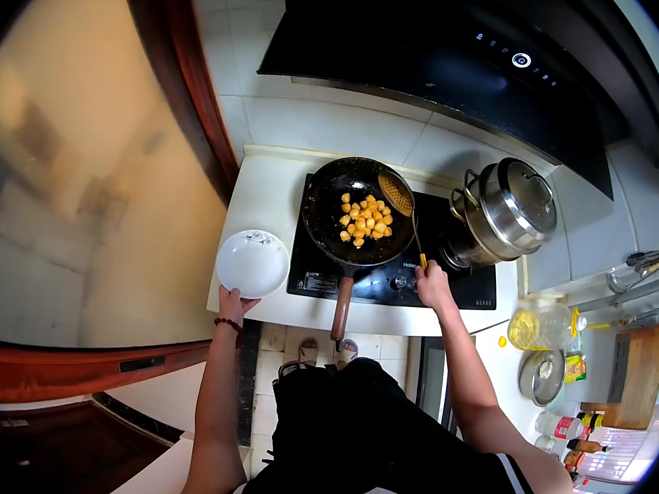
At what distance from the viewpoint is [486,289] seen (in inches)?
45.49

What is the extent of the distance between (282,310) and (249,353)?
2.878 feet

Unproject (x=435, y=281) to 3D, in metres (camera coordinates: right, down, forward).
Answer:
(0.215, 0.070, 0.477)

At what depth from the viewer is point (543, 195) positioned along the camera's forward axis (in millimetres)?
489

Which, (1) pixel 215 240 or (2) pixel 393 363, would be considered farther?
(2) pixel 393 363

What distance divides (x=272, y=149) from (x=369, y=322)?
27.16 inches

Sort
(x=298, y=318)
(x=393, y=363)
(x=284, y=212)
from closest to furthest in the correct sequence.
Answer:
1. (x=298, y=318)
2. (x=284, y=212)
3. (x=393, y=363)

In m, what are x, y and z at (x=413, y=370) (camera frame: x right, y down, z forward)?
(0.490, 0.731, 1.306)

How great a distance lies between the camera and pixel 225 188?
2.917 ft

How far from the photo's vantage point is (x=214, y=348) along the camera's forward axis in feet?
1.466

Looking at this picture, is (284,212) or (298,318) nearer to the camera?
(298,318)

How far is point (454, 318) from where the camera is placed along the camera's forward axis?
42.7 cm

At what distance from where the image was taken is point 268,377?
137.4 cm

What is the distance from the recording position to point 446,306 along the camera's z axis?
44.1 cm

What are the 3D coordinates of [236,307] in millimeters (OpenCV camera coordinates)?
(-213, 138, 538)

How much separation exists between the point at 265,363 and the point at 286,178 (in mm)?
1118

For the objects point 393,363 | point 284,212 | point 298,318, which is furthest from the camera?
point 393,363

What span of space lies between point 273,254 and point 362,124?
0.485 meters

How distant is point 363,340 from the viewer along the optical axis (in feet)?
5.025

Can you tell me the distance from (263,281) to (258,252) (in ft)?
0.246

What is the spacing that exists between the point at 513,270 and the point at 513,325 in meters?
0.246

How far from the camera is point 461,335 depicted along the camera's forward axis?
0.406 meters
